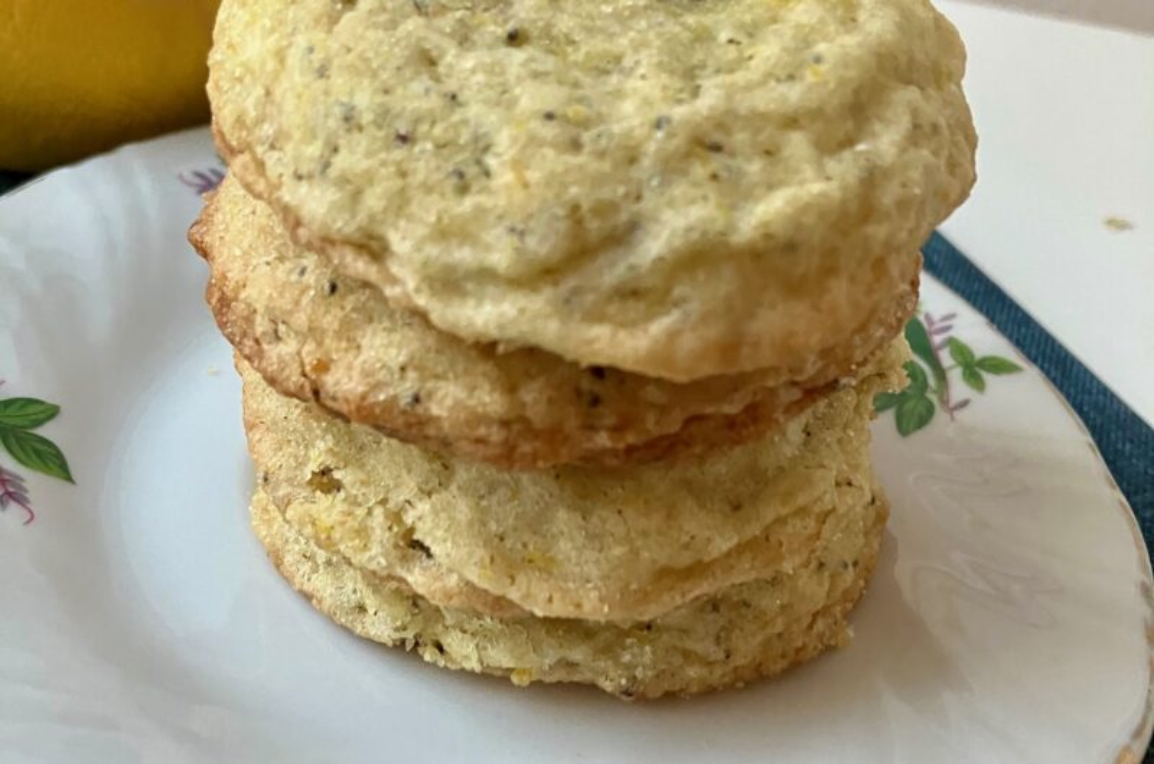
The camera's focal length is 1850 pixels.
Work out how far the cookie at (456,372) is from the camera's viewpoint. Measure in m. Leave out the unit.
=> 0.17
